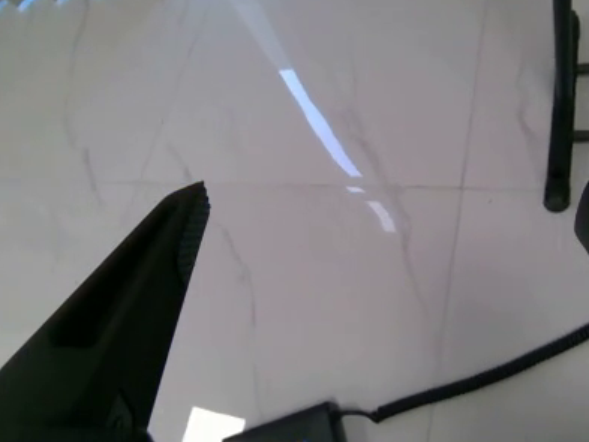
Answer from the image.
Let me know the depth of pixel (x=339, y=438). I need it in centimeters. 78.8 cm
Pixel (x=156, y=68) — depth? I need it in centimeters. 144.6 cm
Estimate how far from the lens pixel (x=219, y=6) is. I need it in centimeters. 143.3 cm
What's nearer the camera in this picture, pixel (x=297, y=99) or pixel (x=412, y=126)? pixel (x=412, y=126)
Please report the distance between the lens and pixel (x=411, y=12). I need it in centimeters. 109.1 cm
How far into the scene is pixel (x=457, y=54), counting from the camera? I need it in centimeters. 98.9 cm
